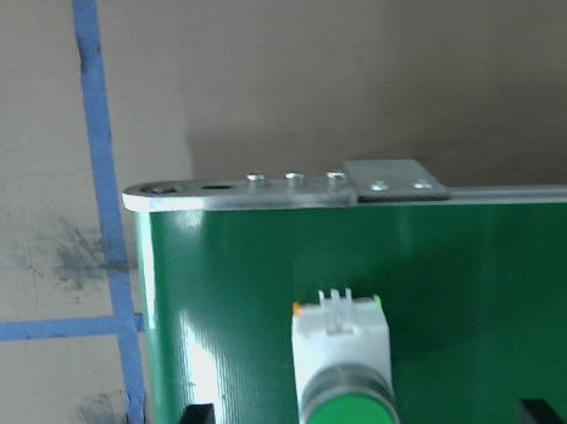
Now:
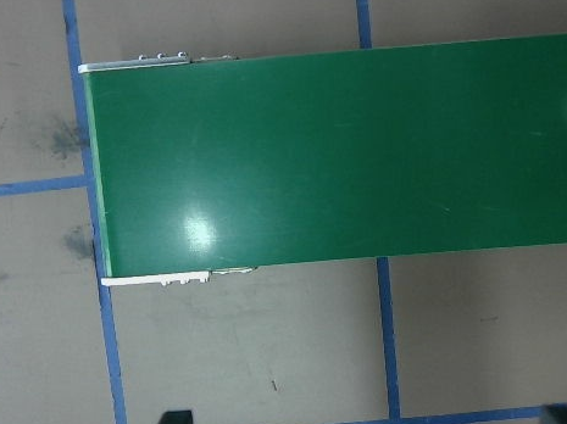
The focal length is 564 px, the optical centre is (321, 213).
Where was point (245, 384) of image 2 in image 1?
out of view
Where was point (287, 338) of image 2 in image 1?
out of view
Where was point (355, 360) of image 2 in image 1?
out of view
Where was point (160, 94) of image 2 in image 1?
[293, 262]
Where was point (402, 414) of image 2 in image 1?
out of view
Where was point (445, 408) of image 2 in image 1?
out of view
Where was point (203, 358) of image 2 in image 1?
out of view
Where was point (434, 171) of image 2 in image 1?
out of view
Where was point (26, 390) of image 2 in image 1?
out of view
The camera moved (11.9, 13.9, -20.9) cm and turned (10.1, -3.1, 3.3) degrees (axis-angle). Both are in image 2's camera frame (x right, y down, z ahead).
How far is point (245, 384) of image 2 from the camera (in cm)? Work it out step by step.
In image 1: out of view, so can't triangulate
Depth ≈ 49.5 cm
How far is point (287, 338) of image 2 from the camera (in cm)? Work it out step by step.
In image 1: out of view, so can't triangulate
Depth ≈ 49.1 cm
